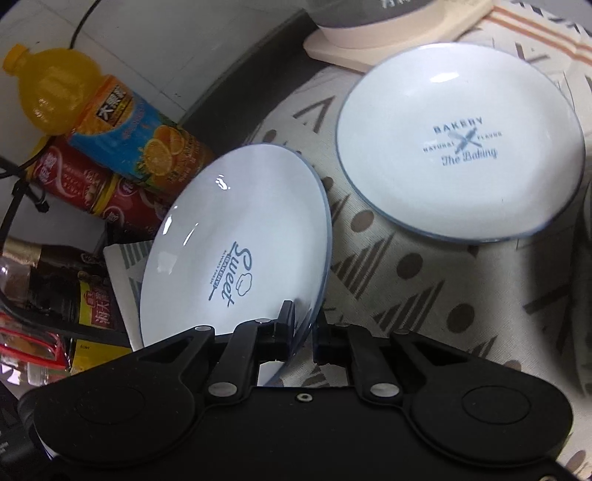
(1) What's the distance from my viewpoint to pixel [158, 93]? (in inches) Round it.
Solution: Approximately 10 inches.
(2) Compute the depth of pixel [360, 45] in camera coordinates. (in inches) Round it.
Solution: Approximately 8 inches.
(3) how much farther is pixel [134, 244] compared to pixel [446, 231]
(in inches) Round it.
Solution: Approximately 5 inches.
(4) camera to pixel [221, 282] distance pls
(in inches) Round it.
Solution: Approximately 8 inches.
